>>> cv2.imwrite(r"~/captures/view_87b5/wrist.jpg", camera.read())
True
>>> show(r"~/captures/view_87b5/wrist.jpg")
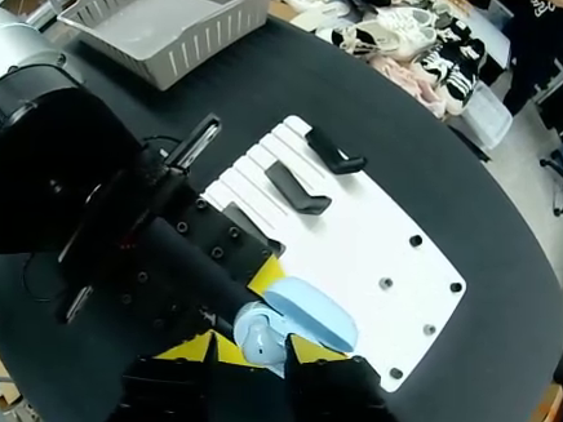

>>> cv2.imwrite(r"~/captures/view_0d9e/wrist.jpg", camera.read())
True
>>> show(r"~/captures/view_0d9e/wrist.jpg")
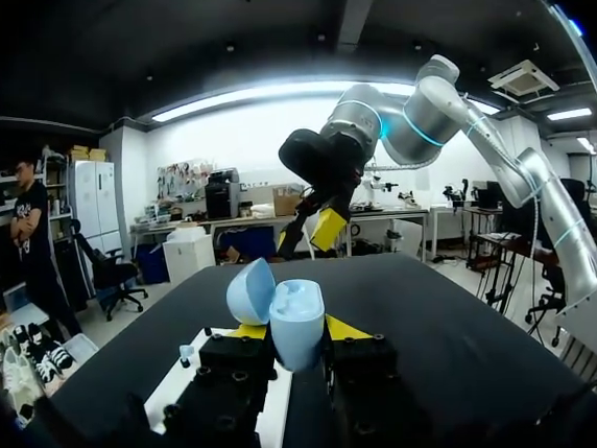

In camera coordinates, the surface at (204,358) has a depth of 66 mm.
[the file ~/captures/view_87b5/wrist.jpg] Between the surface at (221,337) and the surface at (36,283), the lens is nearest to the surface at (221,337).
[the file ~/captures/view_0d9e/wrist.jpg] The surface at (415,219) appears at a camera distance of 2573 mm.
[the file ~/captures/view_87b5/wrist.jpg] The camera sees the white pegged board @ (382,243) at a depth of 274 mm.
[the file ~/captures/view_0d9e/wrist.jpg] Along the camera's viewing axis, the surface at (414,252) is 2481 mm out.
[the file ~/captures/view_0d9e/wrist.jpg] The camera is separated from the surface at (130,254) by 2710 mm.
